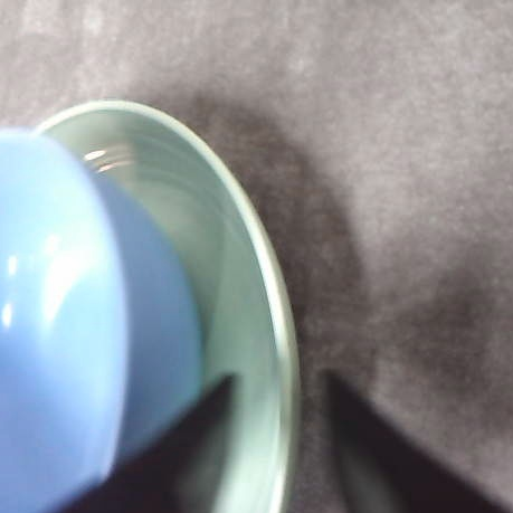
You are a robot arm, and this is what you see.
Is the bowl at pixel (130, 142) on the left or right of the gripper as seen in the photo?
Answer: left
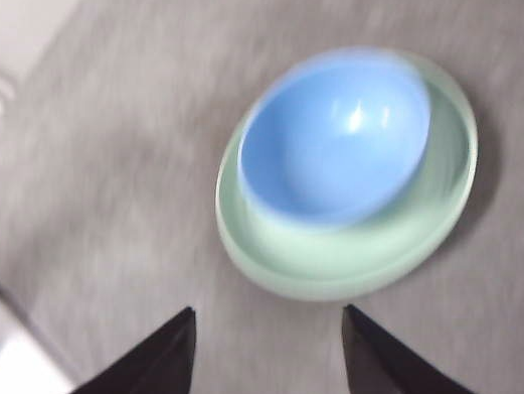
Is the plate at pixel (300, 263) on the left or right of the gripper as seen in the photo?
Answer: right
